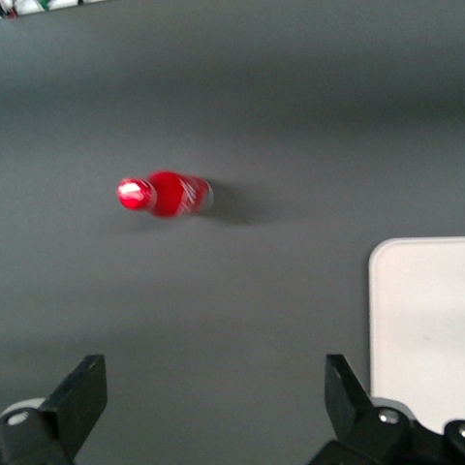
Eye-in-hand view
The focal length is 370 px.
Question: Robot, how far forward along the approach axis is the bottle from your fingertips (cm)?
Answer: Approximately 23 cm

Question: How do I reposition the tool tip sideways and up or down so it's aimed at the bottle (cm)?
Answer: Left by 6 cm, up by 6 cm

